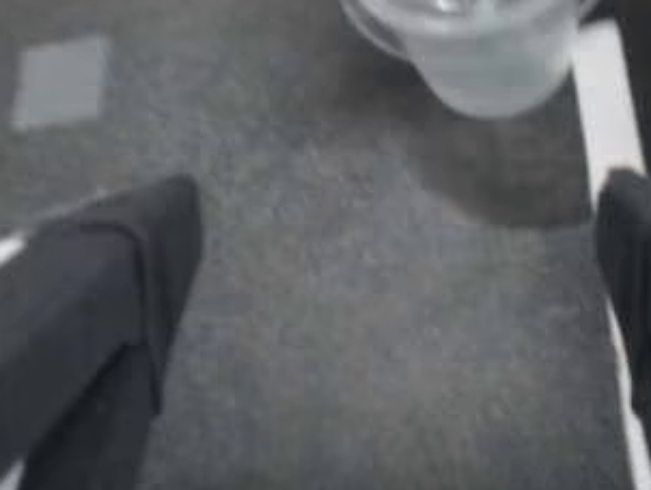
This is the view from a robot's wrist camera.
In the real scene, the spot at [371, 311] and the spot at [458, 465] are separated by 0.032 meters, point to point.
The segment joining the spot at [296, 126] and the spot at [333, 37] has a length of 0.022 meters.
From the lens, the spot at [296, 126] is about 0.253 meters away.
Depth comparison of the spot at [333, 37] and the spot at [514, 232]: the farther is the spot at [333, 37].
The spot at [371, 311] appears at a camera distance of 0.227 meters.
